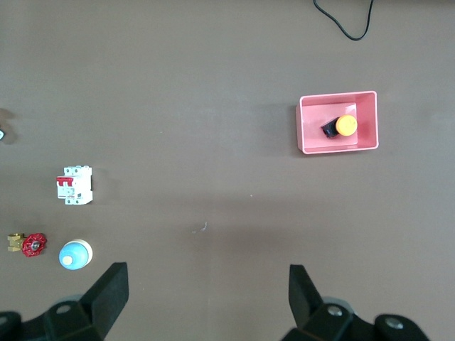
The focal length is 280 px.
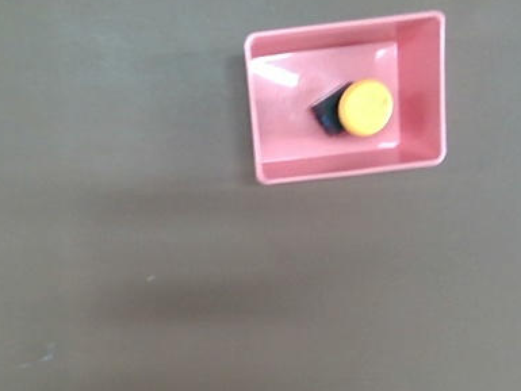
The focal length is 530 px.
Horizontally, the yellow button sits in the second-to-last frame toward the right.
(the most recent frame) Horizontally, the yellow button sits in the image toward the right.
